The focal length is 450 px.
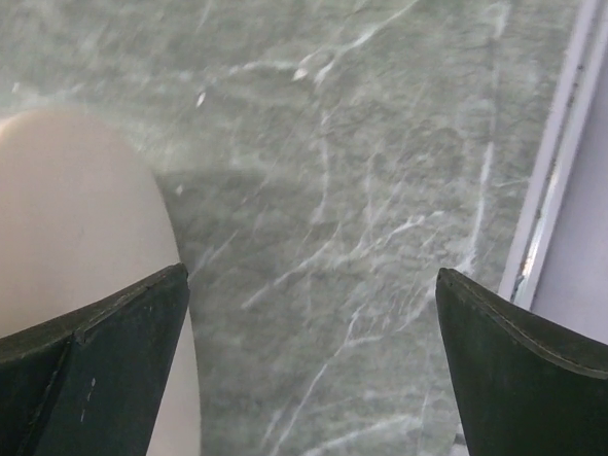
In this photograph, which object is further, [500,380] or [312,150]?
[312,150]

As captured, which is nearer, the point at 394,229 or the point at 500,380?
the point at 500,380

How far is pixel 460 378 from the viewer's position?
0.12m

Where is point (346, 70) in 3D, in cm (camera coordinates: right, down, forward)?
(3.2, -11.8, 33.1)

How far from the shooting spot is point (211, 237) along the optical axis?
1.101 feet

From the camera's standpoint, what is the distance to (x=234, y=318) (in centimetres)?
34.0

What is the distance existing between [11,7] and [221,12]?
14.6 cm

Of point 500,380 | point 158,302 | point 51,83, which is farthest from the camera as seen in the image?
point 51,83

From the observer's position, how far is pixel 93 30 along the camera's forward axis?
1.060 ft

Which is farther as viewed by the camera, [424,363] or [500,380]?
[424,363]

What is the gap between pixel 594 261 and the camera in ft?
1.15

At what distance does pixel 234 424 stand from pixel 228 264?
12.4 centimetres

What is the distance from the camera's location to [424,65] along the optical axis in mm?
333

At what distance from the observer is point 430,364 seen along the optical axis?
1.144 feet

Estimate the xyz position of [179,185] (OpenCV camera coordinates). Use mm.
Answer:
(-91, -31, 332)

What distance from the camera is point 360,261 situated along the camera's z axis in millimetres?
341

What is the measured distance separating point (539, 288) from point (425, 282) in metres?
0.11

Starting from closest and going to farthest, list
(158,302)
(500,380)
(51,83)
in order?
(500,380), (158,302), (51,83)

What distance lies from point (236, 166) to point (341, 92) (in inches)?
3.77

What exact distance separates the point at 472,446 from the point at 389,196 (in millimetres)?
242

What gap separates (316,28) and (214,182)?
0.449ft

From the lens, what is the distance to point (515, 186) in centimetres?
34.3

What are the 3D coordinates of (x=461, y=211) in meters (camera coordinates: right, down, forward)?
(0.123, -0.013, 0.342)
